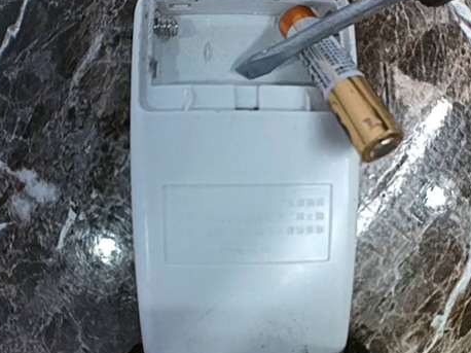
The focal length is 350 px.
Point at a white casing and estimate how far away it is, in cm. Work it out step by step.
Location: (245, 165)
Endpoints: (133, 200), (356, 200)
Apparent span = 356 - 133 = 223 px
True span ~ 5.1 cm
Distance = focal length * true span / apparent span = 350 * 5.1 / 223 = 8.0 cm
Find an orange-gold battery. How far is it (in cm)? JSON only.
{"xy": [366, 119], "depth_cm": 6.5}
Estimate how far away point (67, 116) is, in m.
0.094
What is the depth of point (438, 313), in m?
0.097
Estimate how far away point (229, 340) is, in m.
0.078
